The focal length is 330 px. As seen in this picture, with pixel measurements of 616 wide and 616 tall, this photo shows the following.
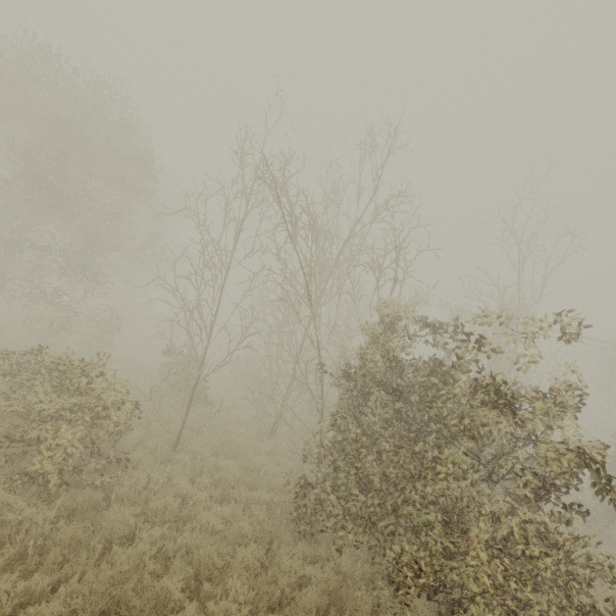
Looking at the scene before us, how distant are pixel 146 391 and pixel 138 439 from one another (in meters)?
5.57

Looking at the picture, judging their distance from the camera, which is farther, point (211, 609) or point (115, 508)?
point (115, 508)

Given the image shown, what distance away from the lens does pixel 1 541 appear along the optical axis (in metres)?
5.41

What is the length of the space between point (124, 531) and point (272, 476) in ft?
17.9

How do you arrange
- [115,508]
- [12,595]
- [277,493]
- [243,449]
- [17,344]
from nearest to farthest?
[12,595]
[115,508]
[277,493]
[243,449]
[17,344]

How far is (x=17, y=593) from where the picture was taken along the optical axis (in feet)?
15.2

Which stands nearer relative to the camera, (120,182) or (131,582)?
(131,582)

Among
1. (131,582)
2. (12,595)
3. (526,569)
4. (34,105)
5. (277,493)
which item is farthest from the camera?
(34,105)

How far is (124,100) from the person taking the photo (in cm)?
1800

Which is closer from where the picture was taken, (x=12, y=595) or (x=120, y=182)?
(x=12, y=595)

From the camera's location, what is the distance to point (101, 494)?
6.60 metres

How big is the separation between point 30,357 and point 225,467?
615 centimetres

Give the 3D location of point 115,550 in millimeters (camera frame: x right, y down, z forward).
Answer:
(-3452, 4358, 5900)

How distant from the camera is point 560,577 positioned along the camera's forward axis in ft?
20.1

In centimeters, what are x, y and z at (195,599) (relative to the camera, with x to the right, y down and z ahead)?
(-184, 476, 535)

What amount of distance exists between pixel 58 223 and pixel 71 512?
14192mm

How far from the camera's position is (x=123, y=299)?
31.2 meters

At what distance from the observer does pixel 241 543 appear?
6914mm

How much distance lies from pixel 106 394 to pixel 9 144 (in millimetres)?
12323

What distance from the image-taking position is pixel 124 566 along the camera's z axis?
5.39 meters

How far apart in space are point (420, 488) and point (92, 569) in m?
5.62

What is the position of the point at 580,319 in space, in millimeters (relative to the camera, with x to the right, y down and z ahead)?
(4366, 191, 5175)
